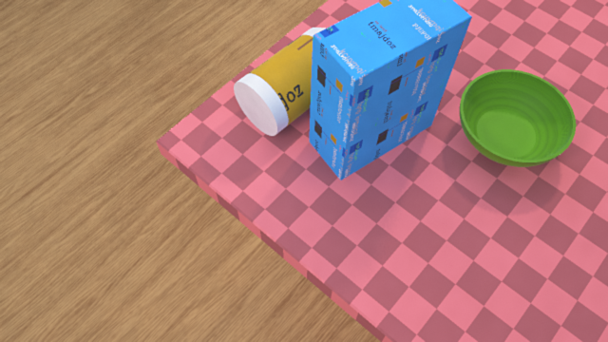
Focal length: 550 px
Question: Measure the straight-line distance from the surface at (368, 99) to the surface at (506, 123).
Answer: 0.214 meters

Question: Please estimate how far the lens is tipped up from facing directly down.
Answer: 30°

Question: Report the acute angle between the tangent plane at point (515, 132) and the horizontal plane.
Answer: 0°

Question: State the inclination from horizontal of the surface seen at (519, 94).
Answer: 50°

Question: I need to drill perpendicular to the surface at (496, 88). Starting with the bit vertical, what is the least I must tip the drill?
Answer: 56°

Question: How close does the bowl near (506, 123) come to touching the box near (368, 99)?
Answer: 0.021 meters

